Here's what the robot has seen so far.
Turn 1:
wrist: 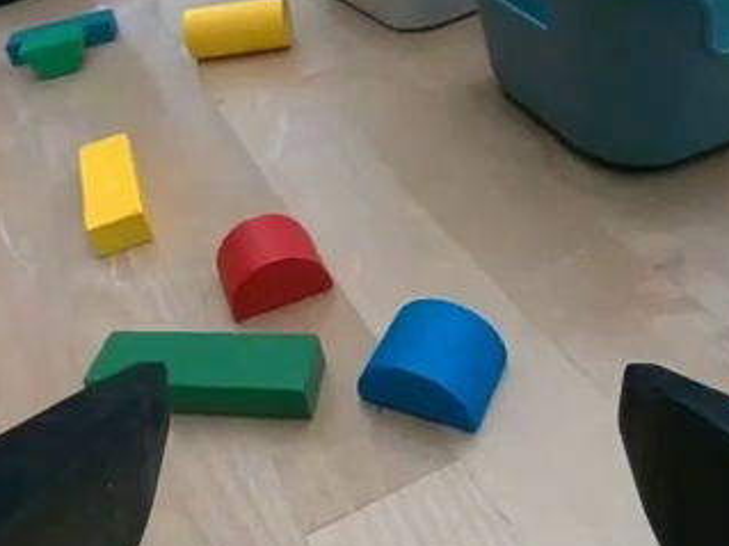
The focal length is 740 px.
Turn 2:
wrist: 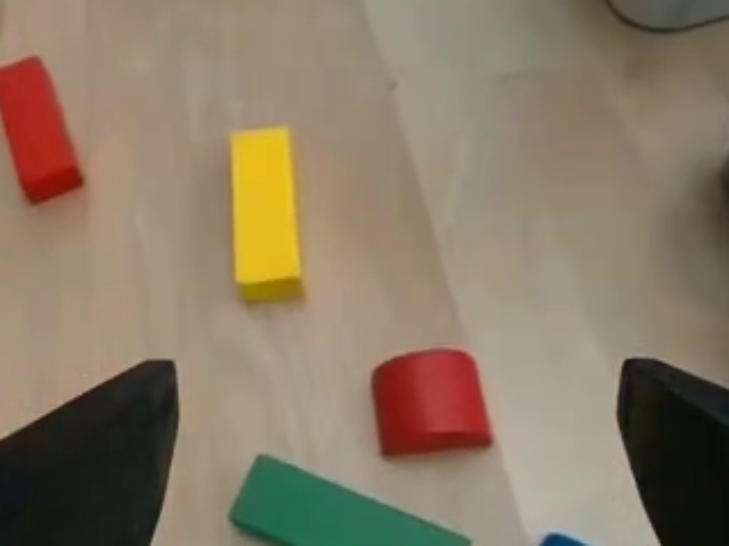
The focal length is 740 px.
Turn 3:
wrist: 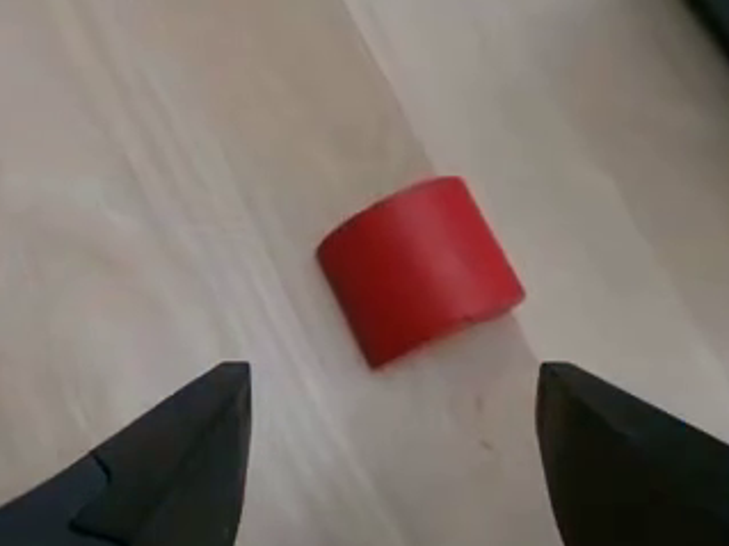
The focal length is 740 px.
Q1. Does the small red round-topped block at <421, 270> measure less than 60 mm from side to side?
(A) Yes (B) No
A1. (A) Yes

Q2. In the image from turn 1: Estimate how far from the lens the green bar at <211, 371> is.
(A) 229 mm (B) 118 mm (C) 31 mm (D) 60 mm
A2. (A) 229 mm

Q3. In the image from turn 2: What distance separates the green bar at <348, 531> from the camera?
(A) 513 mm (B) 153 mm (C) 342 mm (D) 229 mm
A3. (D) 229 mm

